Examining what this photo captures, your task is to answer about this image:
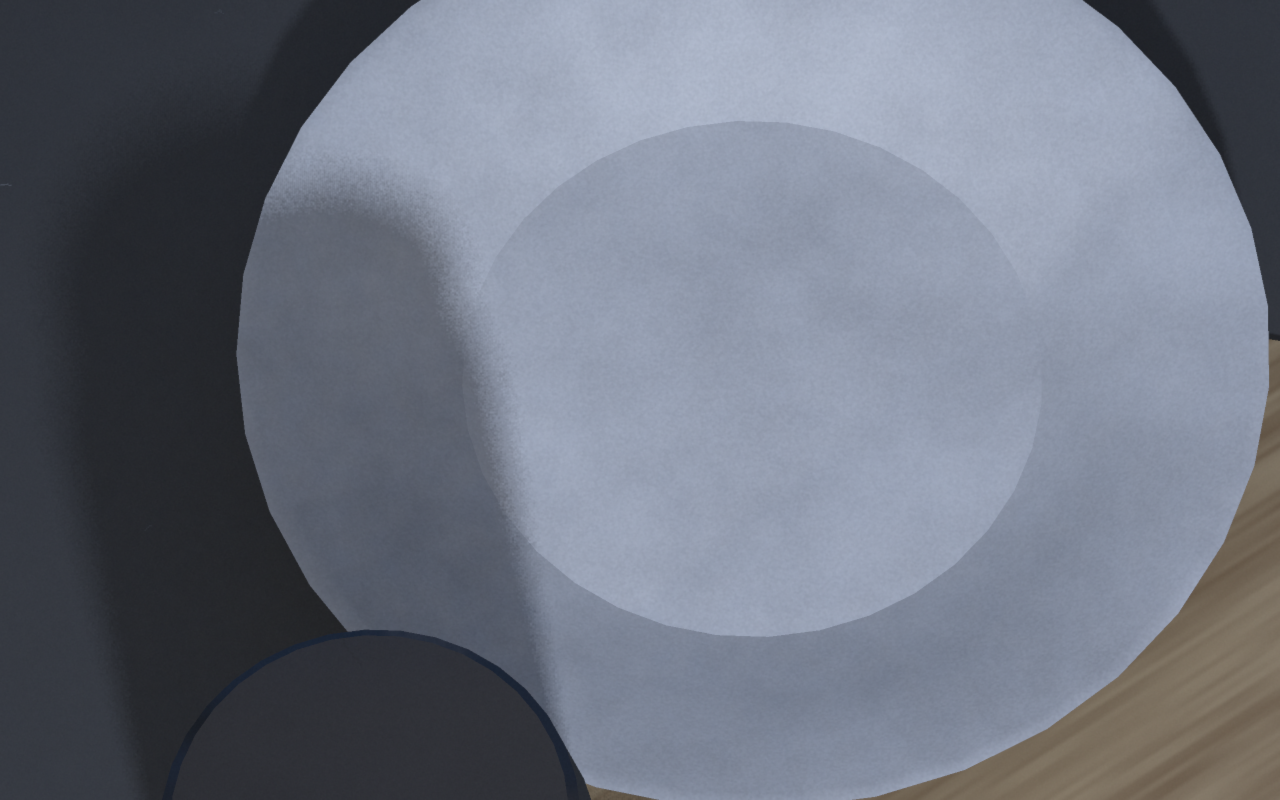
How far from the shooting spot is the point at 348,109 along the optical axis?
105.2cm

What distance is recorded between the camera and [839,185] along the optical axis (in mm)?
1062

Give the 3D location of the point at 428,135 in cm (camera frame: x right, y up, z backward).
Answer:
(-4.3, 5.4, -105.7)

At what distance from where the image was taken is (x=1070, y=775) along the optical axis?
1007mm

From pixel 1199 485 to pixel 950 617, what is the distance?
55 mm

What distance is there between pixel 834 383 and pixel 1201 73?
109 millimetres

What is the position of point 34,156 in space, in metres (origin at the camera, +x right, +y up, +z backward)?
(-0.126, 0.051, -1.075)

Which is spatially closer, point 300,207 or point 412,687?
point 412,687

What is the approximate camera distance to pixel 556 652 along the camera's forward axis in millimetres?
1008

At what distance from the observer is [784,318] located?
1048mm

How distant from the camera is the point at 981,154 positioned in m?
1.061

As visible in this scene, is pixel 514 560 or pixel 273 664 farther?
pixel 514 560

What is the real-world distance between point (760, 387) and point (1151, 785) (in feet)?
0.375

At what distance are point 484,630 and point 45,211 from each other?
14.0 cm

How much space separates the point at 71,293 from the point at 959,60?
7.46 inches

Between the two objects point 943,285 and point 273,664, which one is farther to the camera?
point 943,285

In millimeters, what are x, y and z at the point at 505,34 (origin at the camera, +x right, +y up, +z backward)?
(-28, 76, -1065)

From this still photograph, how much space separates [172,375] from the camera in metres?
1.051

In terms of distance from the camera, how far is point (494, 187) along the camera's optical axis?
1.059 metres

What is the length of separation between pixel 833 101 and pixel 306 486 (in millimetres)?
143

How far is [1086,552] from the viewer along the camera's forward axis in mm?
1014
